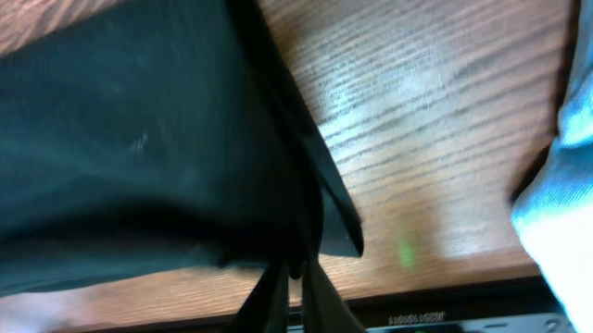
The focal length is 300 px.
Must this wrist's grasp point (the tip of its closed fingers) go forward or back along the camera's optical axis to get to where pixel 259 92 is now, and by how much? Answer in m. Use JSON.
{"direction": "forward", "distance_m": 0.035}

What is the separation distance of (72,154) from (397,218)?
0.621 ft

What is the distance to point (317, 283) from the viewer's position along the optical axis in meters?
0.074

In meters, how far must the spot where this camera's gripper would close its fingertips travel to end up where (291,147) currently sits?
0.070

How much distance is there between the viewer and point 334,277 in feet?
0.836

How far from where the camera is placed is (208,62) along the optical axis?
120mm

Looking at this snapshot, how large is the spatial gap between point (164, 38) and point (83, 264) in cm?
22.1

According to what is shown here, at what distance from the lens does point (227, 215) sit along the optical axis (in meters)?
0.189

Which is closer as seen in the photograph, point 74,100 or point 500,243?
point 74,100

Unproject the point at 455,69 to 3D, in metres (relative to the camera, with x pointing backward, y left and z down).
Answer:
(-0.117, -0.063, -0.037)

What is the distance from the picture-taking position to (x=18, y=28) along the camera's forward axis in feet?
0.394

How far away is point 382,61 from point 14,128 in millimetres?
180

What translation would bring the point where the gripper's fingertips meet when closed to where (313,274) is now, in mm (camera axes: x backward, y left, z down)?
(16, -5, -6)

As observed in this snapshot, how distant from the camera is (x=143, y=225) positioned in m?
0.213

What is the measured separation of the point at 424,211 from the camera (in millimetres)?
181

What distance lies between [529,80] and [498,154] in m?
0.041

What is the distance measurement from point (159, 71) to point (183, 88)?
1.1 centimetres

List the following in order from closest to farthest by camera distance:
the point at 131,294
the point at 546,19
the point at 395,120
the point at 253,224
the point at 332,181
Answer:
the point at 546,19, the point at 395,120, the point at 332,181, the point at 253,224, the point at 131,294

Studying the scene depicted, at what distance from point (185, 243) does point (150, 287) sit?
4.84 inches

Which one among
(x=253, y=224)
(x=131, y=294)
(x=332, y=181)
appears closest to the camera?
(x=332, y=181)

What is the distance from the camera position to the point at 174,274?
0.905 ft

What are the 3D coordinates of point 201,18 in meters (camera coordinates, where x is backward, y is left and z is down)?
(-0.108, 0.033, -0.053)

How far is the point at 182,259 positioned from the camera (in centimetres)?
23.5

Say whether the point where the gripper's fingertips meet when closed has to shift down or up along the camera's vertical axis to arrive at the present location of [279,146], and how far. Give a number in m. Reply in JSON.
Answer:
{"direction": "up", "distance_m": 0.044}

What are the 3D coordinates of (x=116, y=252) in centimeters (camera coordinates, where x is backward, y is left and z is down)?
(-23.3, 13.9, 6.9)

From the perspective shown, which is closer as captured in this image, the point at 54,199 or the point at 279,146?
the point at 279,146
